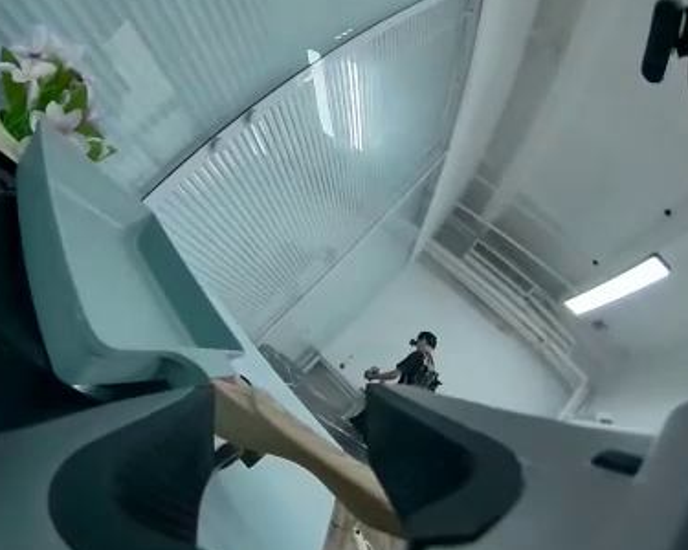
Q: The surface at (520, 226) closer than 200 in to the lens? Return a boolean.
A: True
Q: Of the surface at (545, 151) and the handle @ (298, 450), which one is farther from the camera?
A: The surface at (545, 151).
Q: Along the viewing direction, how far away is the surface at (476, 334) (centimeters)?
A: 356.8 cm.
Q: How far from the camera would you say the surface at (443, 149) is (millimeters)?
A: 1704 mm.
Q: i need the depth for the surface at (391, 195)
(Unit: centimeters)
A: 153.3 cm.
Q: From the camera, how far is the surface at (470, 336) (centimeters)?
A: 356.5 cm.
